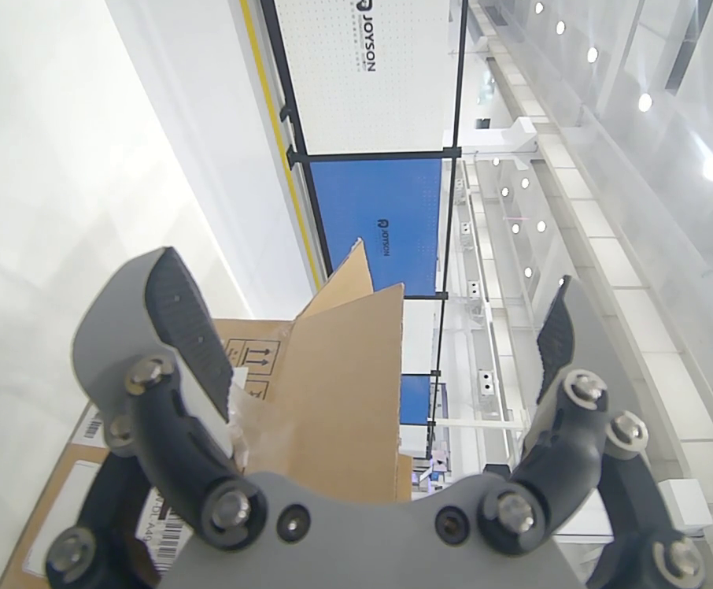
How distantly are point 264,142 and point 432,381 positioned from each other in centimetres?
347.2

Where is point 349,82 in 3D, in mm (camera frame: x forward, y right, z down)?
(2138, -46, -1269)

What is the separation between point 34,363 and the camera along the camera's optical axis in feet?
0.91

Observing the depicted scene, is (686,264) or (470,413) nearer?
(686,264)

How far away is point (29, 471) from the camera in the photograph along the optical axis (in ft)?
0.91

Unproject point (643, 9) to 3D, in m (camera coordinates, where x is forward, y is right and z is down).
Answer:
(5.389, 4.812, -4.773)

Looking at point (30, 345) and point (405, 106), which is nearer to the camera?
point (30, 345)

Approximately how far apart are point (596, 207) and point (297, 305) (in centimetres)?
659.6

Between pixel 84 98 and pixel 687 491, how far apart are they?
7.03 meters

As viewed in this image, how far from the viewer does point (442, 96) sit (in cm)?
212.2

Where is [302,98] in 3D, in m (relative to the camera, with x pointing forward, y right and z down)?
(2.260, -0.340, -1.226)

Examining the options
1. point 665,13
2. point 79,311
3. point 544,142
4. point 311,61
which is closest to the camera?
point 79,311

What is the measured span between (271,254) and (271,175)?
0.49m

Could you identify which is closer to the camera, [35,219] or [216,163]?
[35,219]

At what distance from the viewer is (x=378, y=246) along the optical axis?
3116 millimetres

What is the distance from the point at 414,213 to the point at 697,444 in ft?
17.79

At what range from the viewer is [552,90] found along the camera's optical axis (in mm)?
7955

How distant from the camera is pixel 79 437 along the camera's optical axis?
1.027 ft

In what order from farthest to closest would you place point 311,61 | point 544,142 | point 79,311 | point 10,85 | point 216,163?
point 544,142 → point 311,61 → point 216,163 → point 79,311 → point 10,85

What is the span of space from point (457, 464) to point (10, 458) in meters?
7.92

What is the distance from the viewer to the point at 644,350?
18.013 ft

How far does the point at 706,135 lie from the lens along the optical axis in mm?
4687

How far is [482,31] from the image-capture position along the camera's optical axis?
868.4 cm
